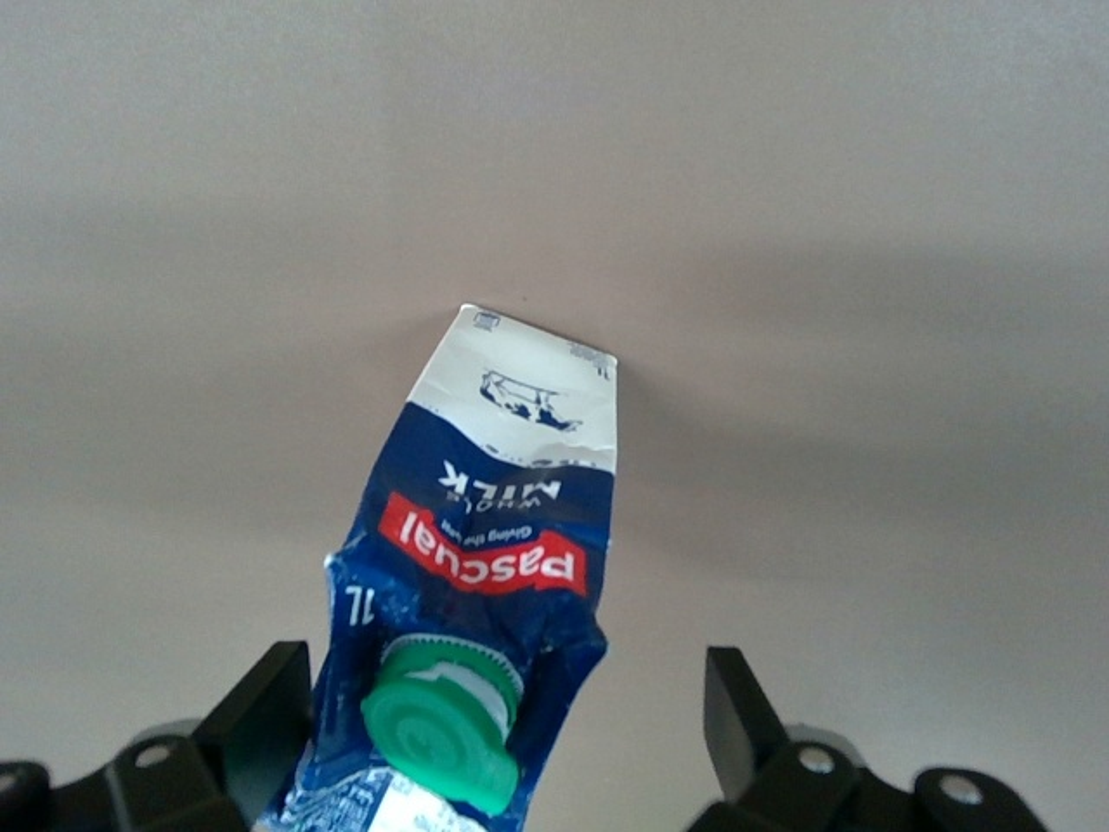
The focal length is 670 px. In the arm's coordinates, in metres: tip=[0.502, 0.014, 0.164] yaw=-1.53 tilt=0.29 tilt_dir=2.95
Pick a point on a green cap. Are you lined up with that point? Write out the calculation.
Green cap: at (442, 730)
Where the gripper would land: (514, 662)
Gap right in the picture: about -0.011 m
Gap up in the picture: about 0.011 m (measured in the arm's xy plane; from this camera angle, the point appears below the landing spot)
Picture right, in the arm's axes = (cos(yaw), sin(yaw)) = (cos(-1.53), sin(-1.53)) = (0.041, -0.999)
Picture up, in the arm's axes = (-sin(yaw), cos(yaw)) = (0.999, 0.041)
Move = gap right * picture right + gap up * picture up = -0.011 * (0.041, -0.999) + 0.011 * (0.999, 0.041) = (0.011, 0.011) m
Target = tip + move = (0.502, 0.014) + (0.011, 0.011) = (0.513, 0.025) m
Distance to move = sqrt(0.011^2 + 0.011^2) = 0.016 m
Lined up (within 0.02 m)? 0.016 < 0.02, so yes
